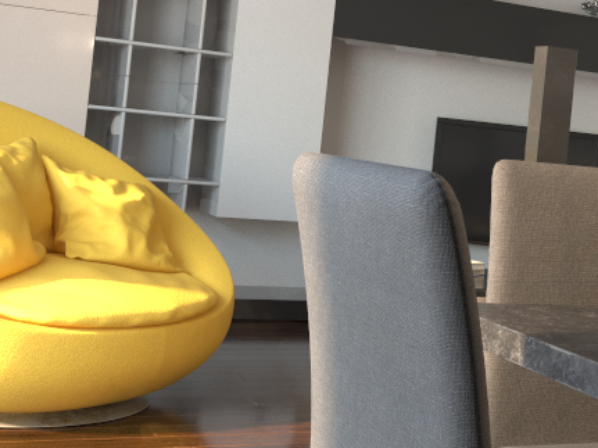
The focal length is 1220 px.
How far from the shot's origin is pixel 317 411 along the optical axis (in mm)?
1305

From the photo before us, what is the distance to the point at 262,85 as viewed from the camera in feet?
20.6

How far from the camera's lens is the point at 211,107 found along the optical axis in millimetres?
6544

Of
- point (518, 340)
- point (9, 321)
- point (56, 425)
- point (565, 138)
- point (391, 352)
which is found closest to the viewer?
point (391, 352)

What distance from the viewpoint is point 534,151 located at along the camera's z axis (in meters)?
3.26

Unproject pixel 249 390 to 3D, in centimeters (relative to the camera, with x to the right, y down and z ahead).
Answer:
(-17, 61, 470)

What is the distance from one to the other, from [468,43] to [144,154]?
1.76m

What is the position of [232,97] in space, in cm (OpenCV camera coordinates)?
(-32, -63, 623)

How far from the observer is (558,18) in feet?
22.1

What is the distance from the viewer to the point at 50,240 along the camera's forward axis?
459 centimetres

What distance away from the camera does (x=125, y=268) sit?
14.6 feet

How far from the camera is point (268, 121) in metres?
6.30

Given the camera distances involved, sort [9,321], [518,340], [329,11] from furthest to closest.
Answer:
[329,11] → [9,321] → [518,340]

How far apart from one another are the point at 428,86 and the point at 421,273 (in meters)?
6.04

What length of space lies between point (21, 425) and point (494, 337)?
8.81 feet

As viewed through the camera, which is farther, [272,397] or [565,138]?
[272,397]

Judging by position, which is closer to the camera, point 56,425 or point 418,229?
point 418,229

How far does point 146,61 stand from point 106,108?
0.50 m

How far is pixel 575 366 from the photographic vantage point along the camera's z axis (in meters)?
1.38

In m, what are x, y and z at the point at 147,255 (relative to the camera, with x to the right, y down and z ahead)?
(-0.51, 0.11, 4.53)

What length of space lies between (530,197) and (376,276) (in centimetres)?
118

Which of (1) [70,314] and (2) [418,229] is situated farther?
(1) [70,314]

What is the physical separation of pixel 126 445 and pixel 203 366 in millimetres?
1242
